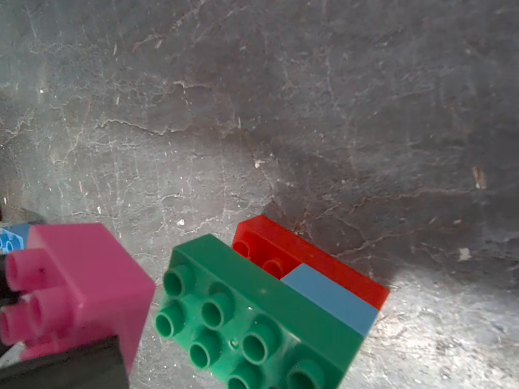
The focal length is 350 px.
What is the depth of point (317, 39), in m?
0.136
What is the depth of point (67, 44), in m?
0.212
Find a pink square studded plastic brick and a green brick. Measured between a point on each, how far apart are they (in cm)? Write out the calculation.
Pink square studded plastic brick: pixel (83, 285), depth ≈ 8.3 cm
Green brick: pixel (250, 331), depth ≈ 9.9 cm
Difference across the image ≈ 4.2 cm
Depth difference = 9.9 - 8.3 = 1.6 cm
Total distance = √(difference across the image² + depth difference²) = √(4.2² + 1.6²) = 4.5 cm
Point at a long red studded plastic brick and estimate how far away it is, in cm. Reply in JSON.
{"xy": [264, 242], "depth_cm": 14.3}
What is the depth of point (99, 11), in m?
0.193
